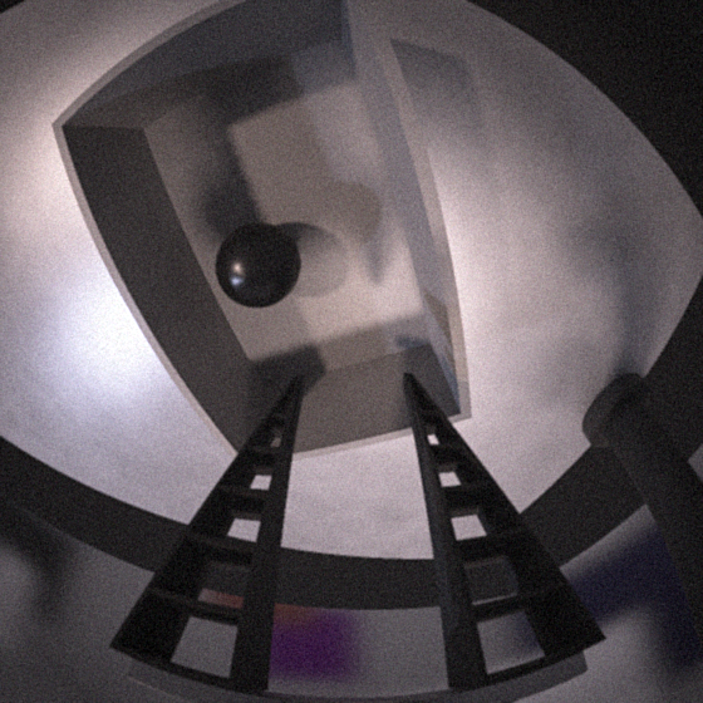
Looking at the spot at [504, 142] and the spot at [531, 296], what sits nearer the lens is the spot at [504, 142].
The Euclidean distance from the spot at [328, 44] to the ball at [257, 265] measures 121 mm.
The bin at [298, 168] has a depth from the camera of 140 mm.
The ball at [257, 265] has a depth from the camera of 127 mm.
The spot at [526, 426] appears at a camera distance of 252 mm.
